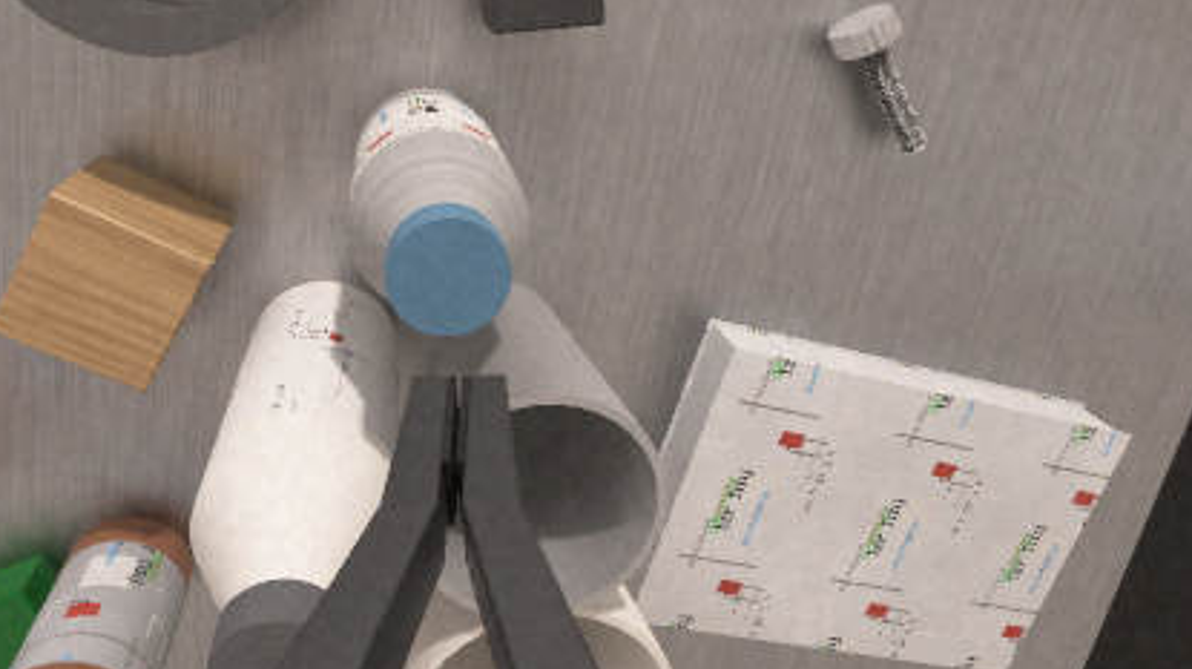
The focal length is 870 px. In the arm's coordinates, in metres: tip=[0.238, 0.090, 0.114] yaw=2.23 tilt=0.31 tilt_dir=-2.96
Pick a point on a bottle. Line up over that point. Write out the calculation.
Bottle: pixel (435, 205)
Where the gripper would land: (435, 249)
Offset right in the picture ~ 0.001 m
Offset up in the picture ~ 0.007 m
Picture right, in the arm's axes = (cos(yaw), sin(yaw)) = (cos(2.23), sin(2.23)) = (-0.612, 0.790)
Picture up, in the arm's axes = (-sin(yaw), cos(yaw)) = (-0.790, -0.612)
Move = offset right * picture right + offset up * picture up = 0.001 * (-0.612, 0.790) + 0.007 * (-0.790, -0.612) = (-0.006, -0.003) m
Goal = tip + move = (0.238, 0.090) + (-0.006, -0.003) = (0.232, 0.087) m
Distance to move = sqrt((-0.006)**2 + (-0.003)**2) = 0.007 m
Lined up to begin with (within 0.02 m)? 0.007 < 0.02, so yes
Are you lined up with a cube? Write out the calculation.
Cube: pixel (110, 271)
Where the gripper would land: (435, 249)
Offset right in the picture ~ -0.098 m
Offset up in the picture ~ -0.028 m
Picture right, in the arm's axes = (cos(yaw), sin(yaw)) = (cos(2.23), sin(2.23)) = (-0.612, 0.790)
Picture up, in the arm's axes = (-sin(yaw), cos(yaw)) = (-0.790, -0.612)
Move = offset right * picture right + offset up * picture up = -0.098 * (-0.612, 0.790) + (-0.028) * (-0.790, -0.612) = (0.082, -0.060) m
Goal = tip + move = (0.238, 0.090) + (0.082, -0.060) = (0.320, 0.030) m
Distance to move = sqrt(0.082**2 + (-0.060)**2) = 0.102 m
Lined up (within 0.02 m)? 0.102 >= 0.02, so no
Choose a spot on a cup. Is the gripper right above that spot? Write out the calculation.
Cup: pixel (561, 452)
Where the gripper would land: (435, 249)
Offset right in the picture ~ 0.044 m
Offset up in the picture ~ -0.106 m
Picture right, in the arm's axes = (cos(yaw), sin(yaw)) = (cos(2.23), sin(2.23)) = (-0.612, 0.790)
Picture up, in the arm's axes = (-sin(yaw), cos(yaw)) = (-0.790, -0.612)
Move = offset right * picture right + offset up * picture up = 0.044 * (-0.612, 0.790) + (-0.106) * (-0.790, -0.612) = (0.057, 0.100) m
Goal = tip + move = (0.238, 0.090) + (0.057, 0.100) = (0.295, 0.190) m
Distance to move = sqrt(0.057**2 + 0.100**2) = 0.115 m
Lined up (within 0.02 m)? 0.115 >= 0.02, so no
